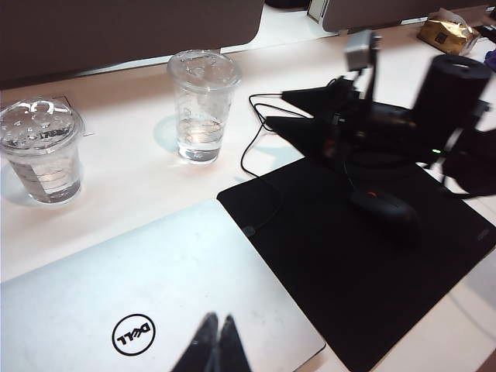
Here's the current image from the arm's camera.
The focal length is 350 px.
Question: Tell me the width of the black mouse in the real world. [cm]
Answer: 5.5cm.

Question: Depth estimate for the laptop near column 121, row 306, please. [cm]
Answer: 36.2cm.

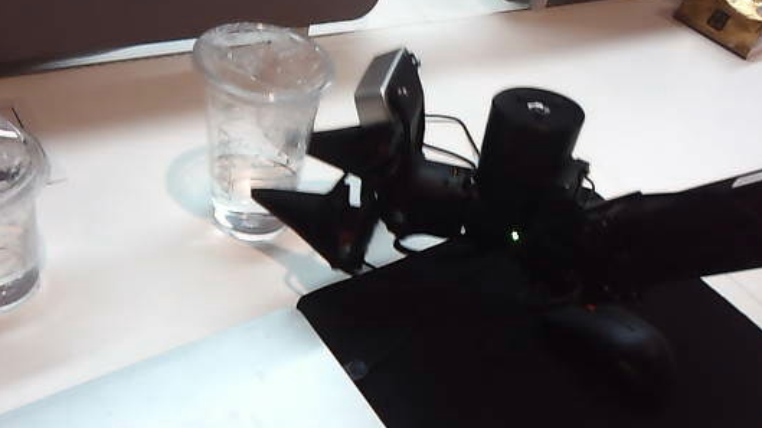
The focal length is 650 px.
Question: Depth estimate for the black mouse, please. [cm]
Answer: 50.6cm.

